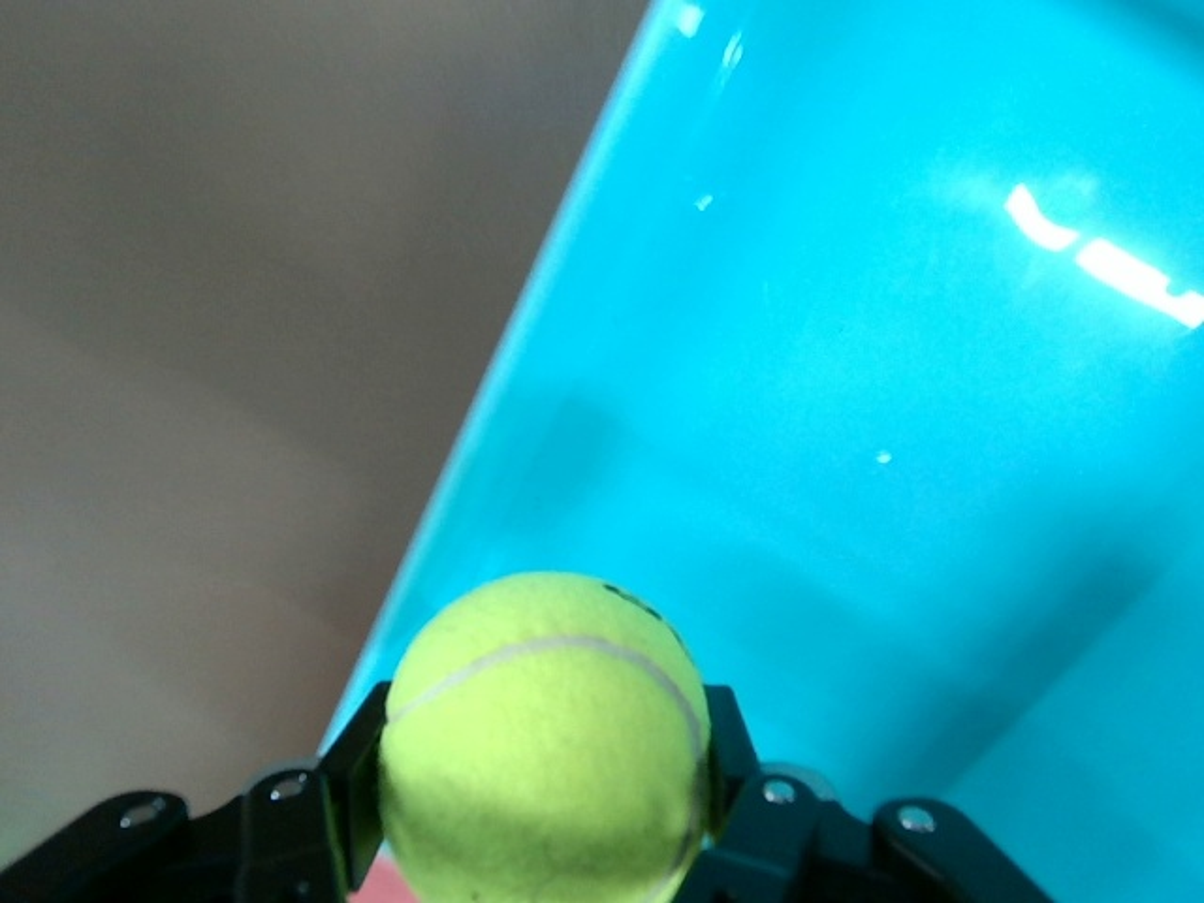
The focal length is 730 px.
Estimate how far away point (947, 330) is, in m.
0.24
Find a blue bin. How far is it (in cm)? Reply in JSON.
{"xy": [847, 377], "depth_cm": 25.5}
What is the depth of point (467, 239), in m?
0.26
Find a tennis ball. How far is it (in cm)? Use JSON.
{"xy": [546, 742], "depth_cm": 11.9}
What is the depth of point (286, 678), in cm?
34.1
